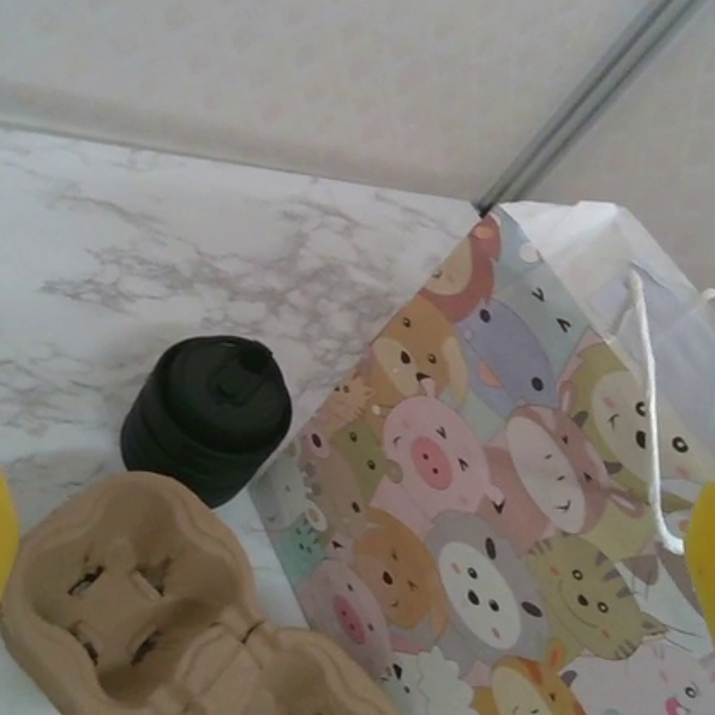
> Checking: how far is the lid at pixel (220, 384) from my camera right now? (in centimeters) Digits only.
39.2
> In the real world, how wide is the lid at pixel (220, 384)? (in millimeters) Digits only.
77
